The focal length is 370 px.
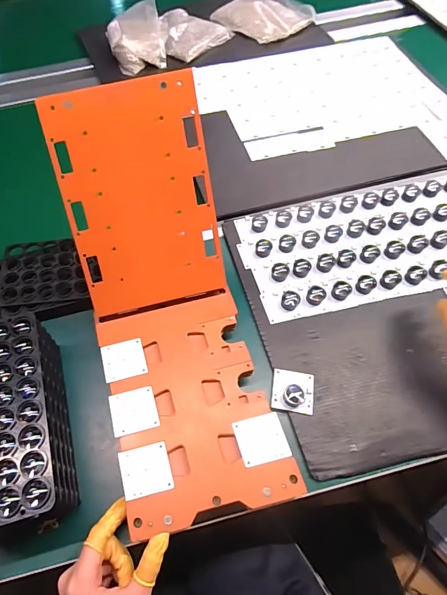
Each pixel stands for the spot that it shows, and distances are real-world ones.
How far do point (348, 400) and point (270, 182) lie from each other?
14.21 inches

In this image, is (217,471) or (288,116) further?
(288,116)

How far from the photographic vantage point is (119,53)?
28.63 inches

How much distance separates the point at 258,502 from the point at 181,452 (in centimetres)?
8.4

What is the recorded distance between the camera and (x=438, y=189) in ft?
1.975

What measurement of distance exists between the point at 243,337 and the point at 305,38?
69.6 cm

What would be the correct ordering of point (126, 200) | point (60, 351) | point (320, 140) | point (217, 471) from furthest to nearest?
1. point (320, 140)
2. point (60, 351)
3. point (126, 200)
4. point (217, 471)

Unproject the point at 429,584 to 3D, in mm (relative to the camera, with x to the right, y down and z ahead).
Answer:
(413, 591, 795)

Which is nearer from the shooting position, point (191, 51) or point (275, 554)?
point (275, 554)

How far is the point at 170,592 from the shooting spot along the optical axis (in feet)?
1.451

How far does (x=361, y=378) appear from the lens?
44.5 centimetres

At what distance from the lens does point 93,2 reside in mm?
1052

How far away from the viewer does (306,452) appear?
398 millimetres

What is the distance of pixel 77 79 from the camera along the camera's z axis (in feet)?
2.692

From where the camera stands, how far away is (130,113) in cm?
37.3

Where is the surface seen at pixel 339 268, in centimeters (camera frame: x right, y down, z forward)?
(14.9, -3.7, 51.9)

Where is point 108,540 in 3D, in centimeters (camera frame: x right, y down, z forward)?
(-10.9, 22.8, 32.0)

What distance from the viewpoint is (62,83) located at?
811 millimetres

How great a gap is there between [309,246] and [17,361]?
403 mm

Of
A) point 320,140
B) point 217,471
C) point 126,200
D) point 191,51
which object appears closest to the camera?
point 217,471

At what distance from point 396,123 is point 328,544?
771 mm

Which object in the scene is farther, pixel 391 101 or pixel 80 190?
pixel 391 101

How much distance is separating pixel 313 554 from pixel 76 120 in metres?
0.819
